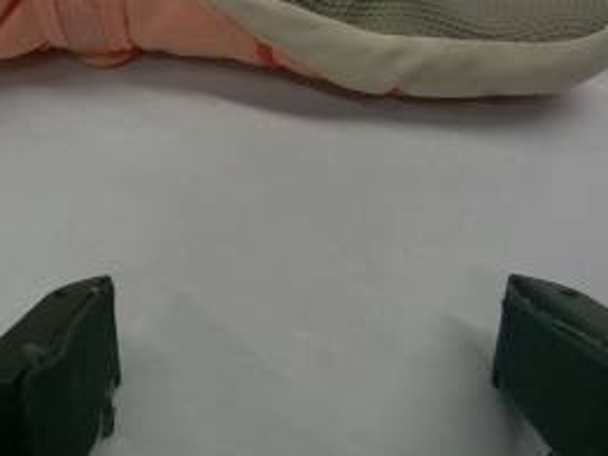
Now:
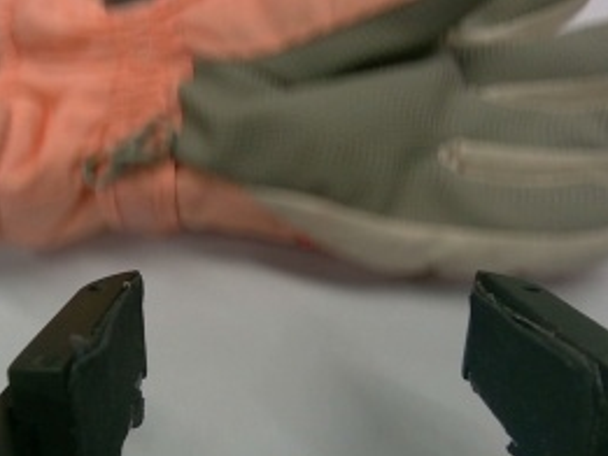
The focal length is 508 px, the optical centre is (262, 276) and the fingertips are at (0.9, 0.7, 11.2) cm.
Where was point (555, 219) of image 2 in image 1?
[535, 27]
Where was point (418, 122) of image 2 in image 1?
out of view
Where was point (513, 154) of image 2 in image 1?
out of view
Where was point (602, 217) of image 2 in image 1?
[584, 21]
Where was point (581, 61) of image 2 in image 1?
out of view
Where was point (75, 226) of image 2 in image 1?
[8, 36]
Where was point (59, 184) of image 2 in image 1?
out of view
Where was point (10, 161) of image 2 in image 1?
out of view
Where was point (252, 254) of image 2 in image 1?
[210, 82]
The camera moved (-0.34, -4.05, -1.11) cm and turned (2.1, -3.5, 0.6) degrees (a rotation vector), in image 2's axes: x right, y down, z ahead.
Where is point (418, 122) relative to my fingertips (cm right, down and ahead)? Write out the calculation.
Match in image 1: out of view, so can't triangulate
Estimated depth ≈ 13.1 cm
Right of the camera = (x - centre x) × depth / focal length = (418 - 262) × 13.1 / 508 = 4.0 cm
Down from the camera = (y - centre y) × depth / focal length = (122 - 276) × 13.1 / 508 = -4.0 cm
Offset = (right, down, depth) - fingertips = (4.0, -4.0, 13.1) - (0.9, 0.7, 11.2) = (3.1, -4.7, 1.9) cm
Between the fingers? no
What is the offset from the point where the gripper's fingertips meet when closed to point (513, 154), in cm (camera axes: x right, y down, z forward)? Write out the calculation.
Match in image 1: out of view, so can't triangulate
Estimated depth ≈ 13.1 cm
Right of the camera = (x - centre x) × depth / focal length = (513 - 262) × 13.1 / 508 = 6.5 cm
Down from the camera = (y - centre y) × depth / focal length = (154 - 276) × 13.1 / 508 = -3.1 cm
Offset = (right, down, depth) - fingertips = (6.5, -3.1, 13.1) - (0.9, 0.7, 11.2) = (5.6, -3.8, 1.9) cm
Between the fingers? no
